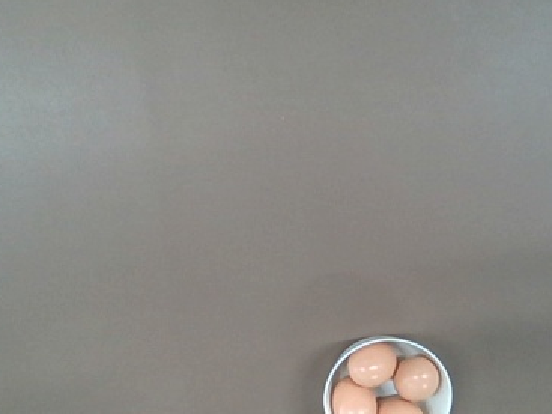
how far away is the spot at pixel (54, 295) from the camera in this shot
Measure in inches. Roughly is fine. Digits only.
22
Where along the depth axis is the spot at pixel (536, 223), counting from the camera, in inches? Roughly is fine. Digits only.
22
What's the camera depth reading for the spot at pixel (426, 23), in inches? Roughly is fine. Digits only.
21
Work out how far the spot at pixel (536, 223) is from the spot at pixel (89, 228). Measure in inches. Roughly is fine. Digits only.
17
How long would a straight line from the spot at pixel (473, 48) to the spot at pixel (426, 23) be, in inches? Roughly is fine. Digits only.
2
